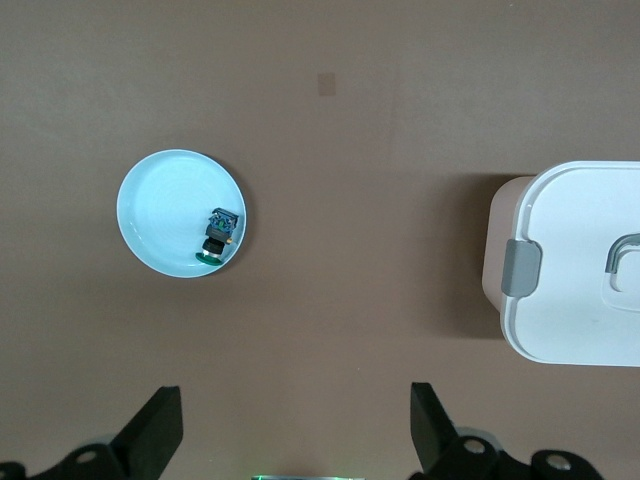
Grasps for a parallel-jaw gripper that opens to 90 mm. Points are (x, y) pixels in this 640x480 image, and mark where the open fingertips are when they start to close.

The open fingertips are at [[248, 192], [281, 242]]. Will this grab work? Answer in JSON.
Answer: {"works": false, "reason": "misses"}

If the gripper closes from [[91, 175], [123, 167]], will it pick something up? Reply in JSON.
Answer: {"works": false, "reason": "misses"}

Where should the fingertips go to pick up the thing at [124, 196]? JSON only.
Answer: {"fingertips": [[197, 244], [212, 277]]}

